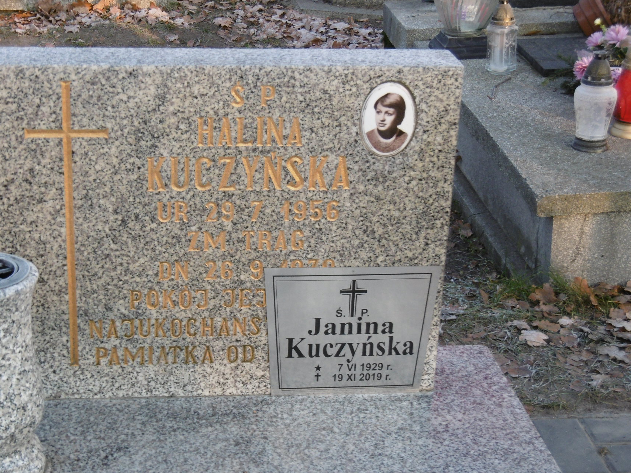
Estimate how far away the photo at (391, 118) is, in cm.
233.7
